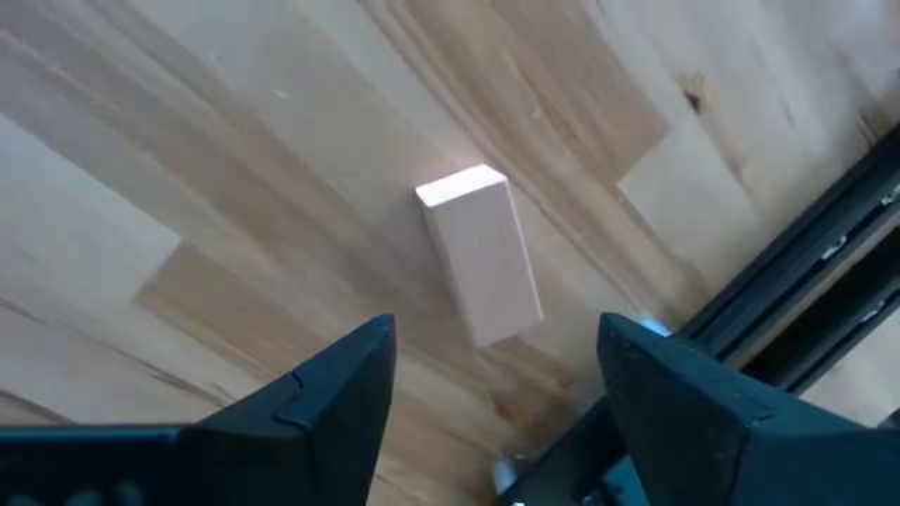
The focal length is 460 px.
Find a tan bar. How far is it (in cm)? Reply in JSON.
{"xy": [481, 255], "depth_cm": 18.8}
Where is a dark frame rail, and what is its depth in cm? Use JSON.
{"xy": [802, 267], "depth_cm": 20.9}
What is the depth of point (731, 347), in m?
0.22
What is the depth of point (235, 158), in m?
0.16
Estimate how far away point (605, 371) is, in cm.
10.0
